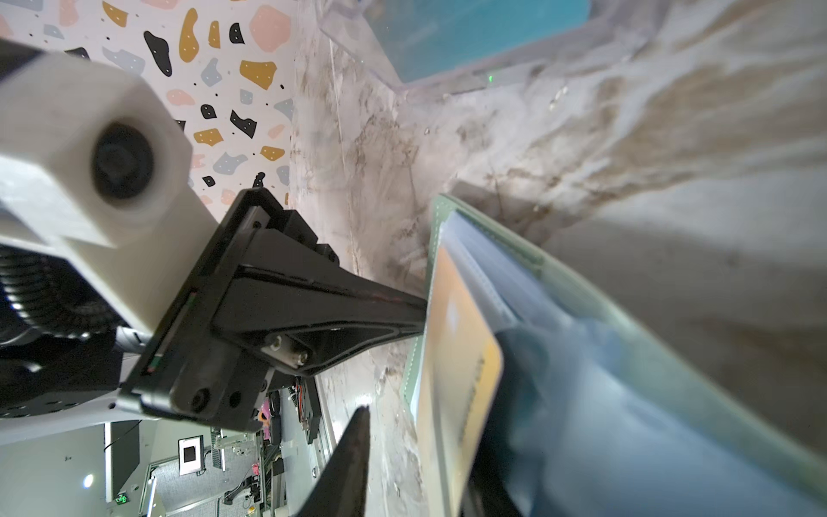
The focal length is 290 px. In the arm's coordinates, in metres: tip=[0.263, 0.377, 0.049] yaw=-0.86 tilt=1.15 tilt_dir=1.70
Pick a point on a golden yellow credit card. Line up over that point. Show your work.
Golden yellow credit card: pixel (446, 412)
Where the gripper would land: (473, 401)
Offset right in the picture ≈ 0.018 m, ignoring height (the point only appears left of the landing spot because of the viewpoint)
Offset up in the picture ≈ 0.008 m, ignoring height (the point only appears below the landing spot because of the viewpoint)
Picture right, in the arm's axes = (cos(yaw), sin(yaw)) = (cos(-0.86), sin(-0.86)) = (0.652, -0.758)
Picture up, in the arm's axes = (-sin(yaw), cos(yaw)) = (0.758, 0.652)
Move = offset right * picture right + offset up * picture up = 0.018 * (0.652, -0.758) + 0.008 * (0.758, 0.652) = (0.018, -0.008) m
Target = tip + move = (0.263, 0.377) + (0.018, -0.008) = (0.281, 0.369) m
Distance to move = sqrt(0.018^2 + (-0.008)^2) = 0.01970 m
Already lined up (within 0.02 m)? 0.01970 < 0.02, so yes
